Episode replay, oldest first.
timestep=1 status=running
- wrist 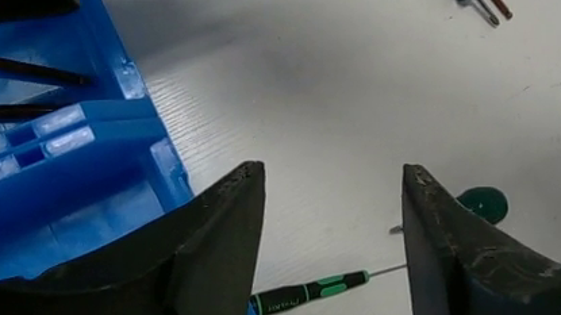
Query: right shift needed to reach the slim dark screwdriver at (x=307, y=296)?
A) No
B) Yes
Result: A
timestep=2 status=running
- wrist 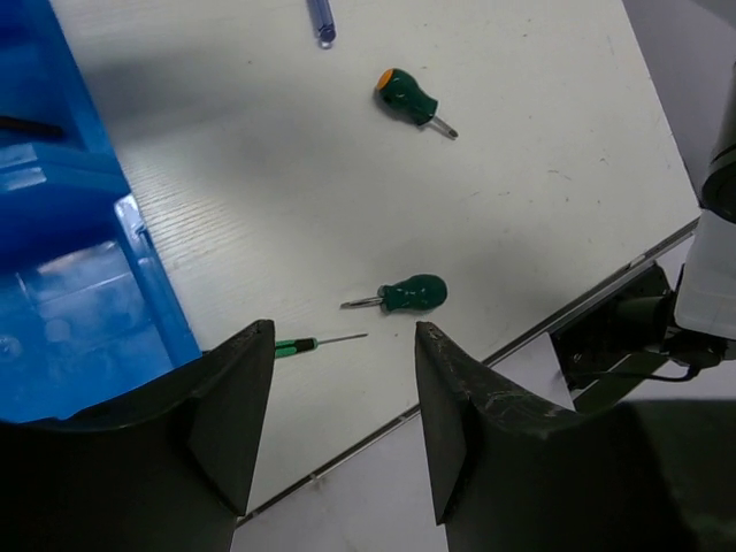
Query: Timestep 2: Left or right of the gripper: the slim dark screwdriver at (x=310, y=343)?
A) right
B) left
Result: B
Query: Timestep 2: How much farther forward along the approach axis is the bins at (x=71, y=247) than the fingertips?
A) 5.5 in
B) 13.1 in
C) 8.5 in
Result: A
